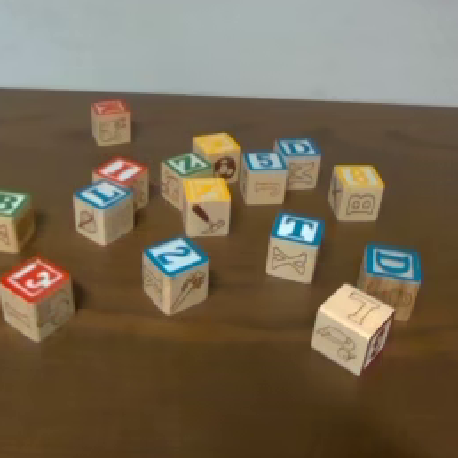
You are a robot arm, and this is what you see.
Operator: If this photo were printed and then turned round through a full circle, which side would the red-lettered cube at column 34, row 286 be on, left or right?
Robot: left
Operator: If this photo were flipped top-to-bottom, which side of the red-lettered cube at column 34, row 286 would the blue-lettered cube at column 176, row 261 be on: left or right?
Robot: right
